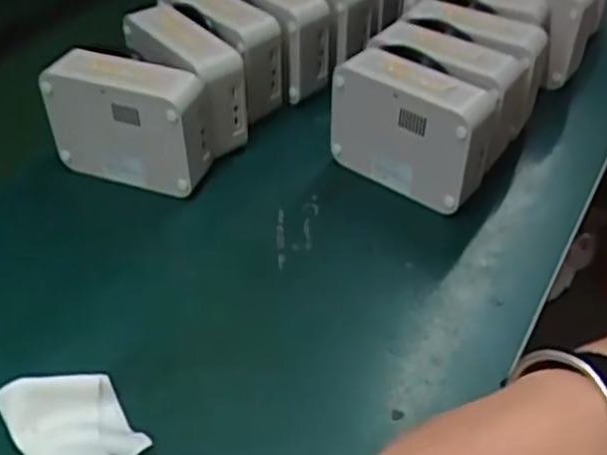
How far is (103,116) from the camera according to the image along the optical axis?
0.581 metres

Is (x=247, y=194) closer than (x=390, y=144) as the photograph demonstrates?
No

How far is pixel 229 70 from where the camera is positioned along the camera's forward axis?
1.939 ft

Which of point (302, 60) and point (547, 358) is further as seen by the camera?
point (302, 60)

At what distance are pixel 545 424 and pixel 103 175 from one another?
1.497 feet

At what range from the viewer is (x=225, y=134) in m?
0.611

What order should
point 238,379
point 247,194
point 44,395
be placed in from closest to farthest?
point 44,395, point 238,379, point 247,194

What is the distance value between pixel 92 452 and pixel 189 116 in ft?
0.840

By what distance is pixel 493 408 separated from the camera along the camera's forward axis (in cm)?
29.5

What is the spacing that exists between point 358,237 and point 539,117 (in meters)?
0.216

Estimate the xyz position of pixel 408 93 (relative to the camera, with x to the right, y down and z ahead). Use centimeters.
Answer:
(7.9, -10.0, 54.6)

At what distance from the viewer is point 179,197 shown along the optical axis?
60.8 cm

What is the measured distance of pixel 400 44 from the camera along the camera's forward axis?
1.989 feet

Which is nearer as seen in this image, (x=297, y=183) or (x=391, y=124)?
(x=391, y=124)

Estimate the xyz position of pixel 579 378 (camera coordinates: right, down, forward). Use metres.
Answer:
(0.114, 0.062, 0.299)

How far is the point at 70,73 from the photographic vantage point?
0.573 m

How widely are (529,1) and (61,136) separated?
419 millimetres

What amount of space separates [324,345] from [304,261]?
0.066 meters

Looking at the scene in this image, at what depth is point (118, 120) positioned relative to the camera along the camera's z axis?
578 mm

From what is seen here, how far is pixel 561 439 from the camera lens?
0.914ft

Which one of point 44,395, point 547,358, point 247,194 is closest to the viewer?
point 547,358

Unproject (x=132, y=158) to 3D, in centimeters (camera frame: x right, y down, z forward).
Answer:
(-13.8, -5.6, 59.6)

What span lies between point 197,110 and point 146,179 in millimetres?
84
